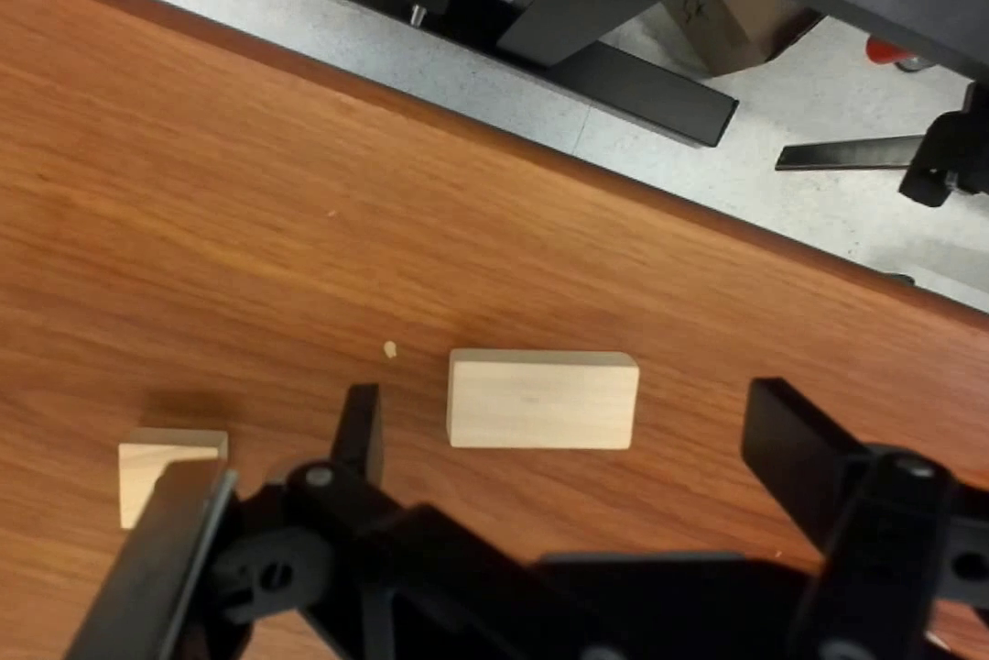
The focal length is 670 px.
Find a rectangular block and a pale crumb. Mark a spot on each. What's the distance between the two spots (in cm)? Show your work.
Rectangular block: at (541, 405), depth ≈ 20.0 cm
Pale crumb: at (391, 350), depth ≈ 22.1 cm
Gap across the image ≈ 4.9 cm
Depth gap = 22.1 - 20.0 = 2.1 cm
Distance = sqrt(gap across the image^2 + depth gap^2) = sqrt(4.9^2 + 2.1^2) = 5.3 cm
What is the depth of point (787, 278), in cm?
22.8
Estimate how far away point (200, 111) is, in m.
0.201
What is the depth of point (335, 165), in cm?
20.8
